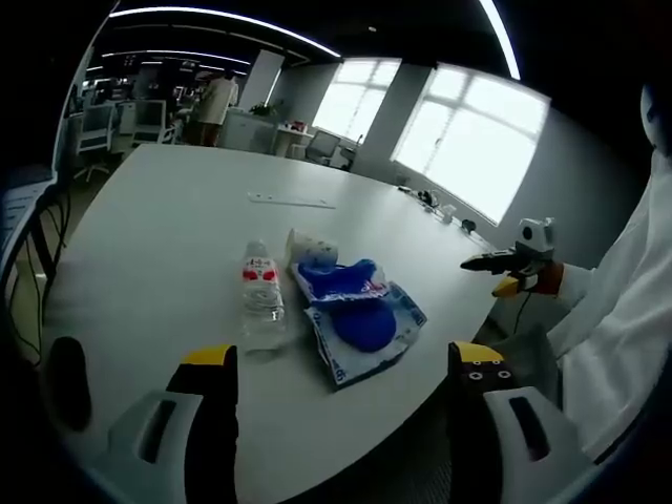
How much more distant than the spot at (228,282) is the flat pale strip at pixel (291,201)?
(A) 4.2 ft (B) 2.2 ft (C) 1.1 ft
C
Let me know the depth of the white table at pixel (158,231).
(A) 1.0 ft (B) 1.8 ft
A
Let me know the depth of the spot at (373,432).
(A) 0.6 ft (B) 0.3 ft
A
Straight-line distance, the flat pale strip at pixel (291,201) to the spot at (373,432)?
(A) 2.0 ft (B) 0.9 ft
A
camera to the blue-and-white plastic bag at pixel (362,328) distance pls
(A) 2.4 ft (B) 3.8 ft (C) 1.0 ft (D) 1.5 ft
C
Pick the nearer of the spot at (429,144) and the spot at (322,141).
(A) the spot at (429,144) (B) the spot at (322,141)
A
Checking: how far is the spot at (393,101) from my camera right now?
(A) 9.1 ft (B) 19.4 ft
A
